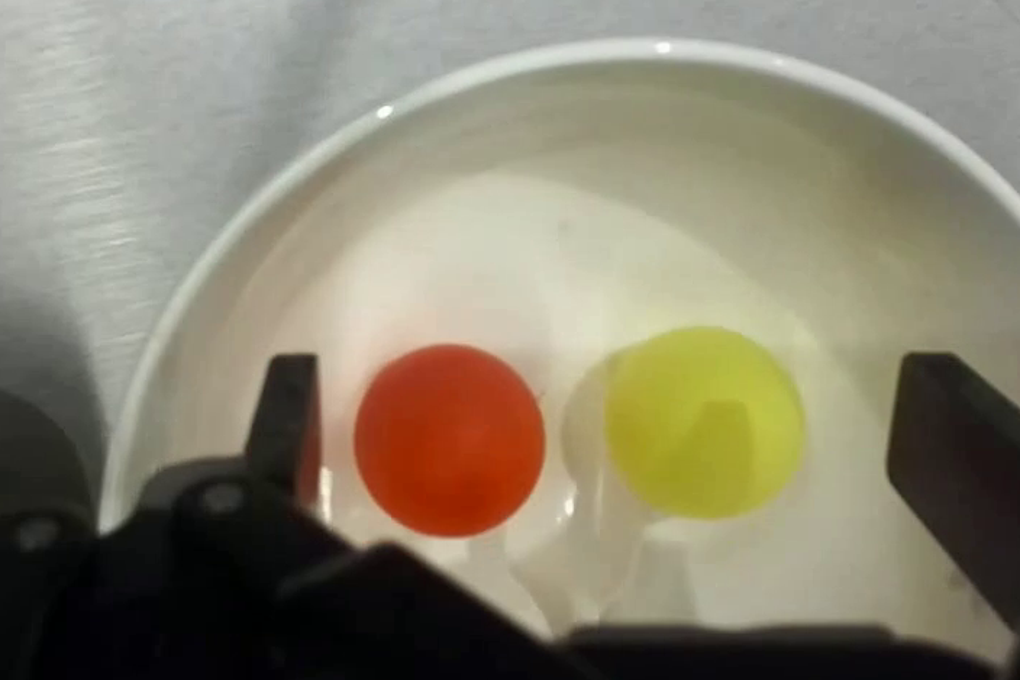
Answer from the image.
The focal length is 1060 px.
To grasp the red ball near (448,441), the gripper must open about thirty-nine millimetres.
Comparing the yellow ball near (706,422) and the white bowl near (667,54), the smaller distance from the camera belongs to the white bowl.
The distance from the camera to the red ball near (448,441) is two hundred twelve millimetres.
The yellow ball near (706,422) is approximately thirty-nine millimetres in width.
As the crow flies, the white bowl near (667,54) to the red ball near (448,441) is eighty-nine millimetres.
